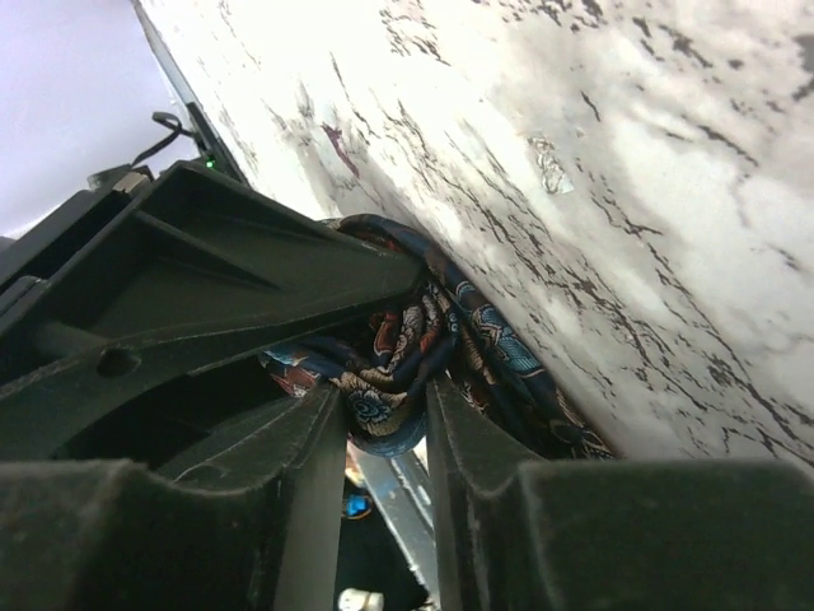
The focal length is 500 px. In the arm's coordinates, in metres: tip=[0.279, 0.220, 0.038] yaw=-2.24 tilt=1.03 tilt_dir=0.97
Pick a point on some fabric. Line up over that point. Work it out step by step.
Fabric: at (448, 331)
Where the gripper would land: (464, 334)
Offset right in the image ≈ 0.004 m
Offset up in the image ≈ 0.015 m
Image right, in the arm's axes = (cos(yaw), sin(yaw)) = (cos(-2.24), sin(-2.24)) = (-0.620, -0.784)
Image up, in the arm's axes = (-sin(yaw), cos(yaw)) = (0.784, -0.620)
Move = offset right * image right + offset up * image up = 0.004 * (-0.620, -0.784) + 0.015 * (0.784, -0.620) = (0.009, -0.012) m
Target = tip + move = (0.279, 0.220) + (0.009, -0.012) = (0.288, 0.208) m
Distance to move = sqrt(0.009^2 + (-0.012)^2) = 0.015 m
Lined up before the move (within 0.02 m)? 0.015 < 0.02, so yes
